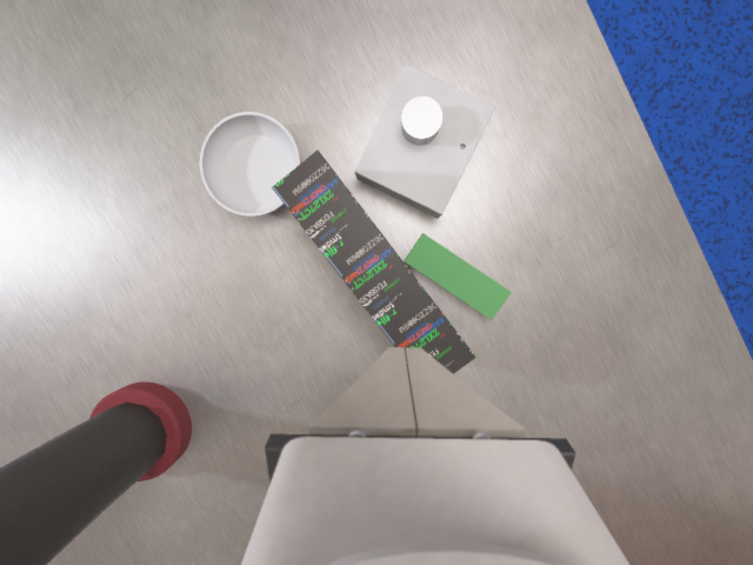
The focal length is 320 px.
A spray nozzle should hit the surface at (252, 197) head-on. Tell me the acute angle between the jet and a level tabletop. 89 deg
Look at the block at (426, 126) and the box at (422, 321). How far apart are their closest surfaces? 14 mm
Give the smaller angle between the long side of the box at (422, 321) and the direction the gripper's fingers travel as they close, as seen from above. 52 deg
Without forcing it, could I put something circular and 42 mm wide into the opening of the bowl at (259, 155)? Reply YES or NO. YES
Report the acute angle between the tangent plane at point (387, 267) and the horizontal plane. 0 deg
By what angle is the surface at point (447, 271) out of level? 0 deg
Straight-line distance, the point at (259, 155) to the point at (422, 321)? 208 mm
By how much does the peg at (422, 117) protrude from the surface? 15 mm
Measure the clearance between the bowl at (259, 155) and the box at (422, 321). 5 mm
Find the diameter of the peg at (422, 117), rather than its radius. 31 mm
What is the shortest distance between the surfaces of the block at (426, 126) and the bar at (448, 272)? 18 mm
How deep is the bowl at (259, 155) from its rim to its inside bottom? 17 mm
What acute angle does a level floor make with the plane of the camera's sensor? 5 deg
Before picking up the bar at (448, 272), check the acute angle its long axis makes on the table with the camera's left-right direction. 34 deg
